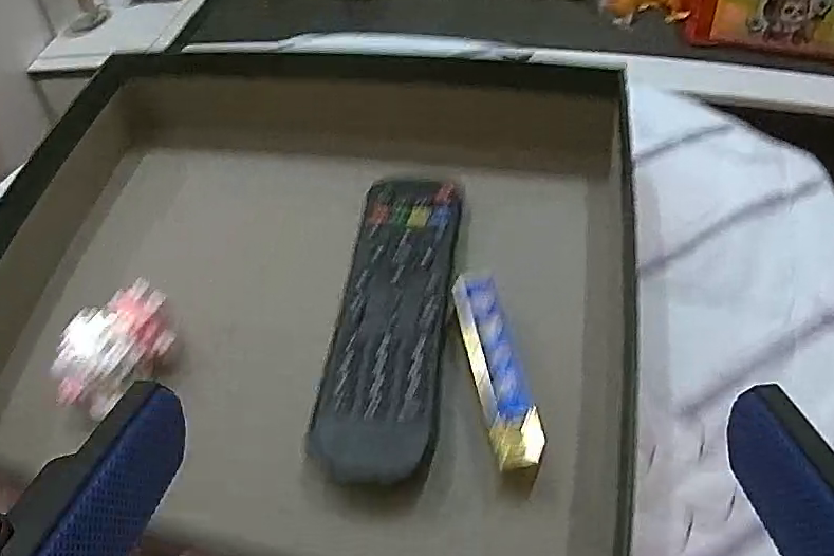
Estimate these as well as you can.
Which way, left or right, is the wrong direction to pan the camera to centre the tray located at column 220, row 180?
Answer:
right
If something struck the tray located at column 220, row 180 on its left as seen in the photo, would the tray located at column 220, row 180 move toward the edge or the middle of the frame?
Answer:
the middle
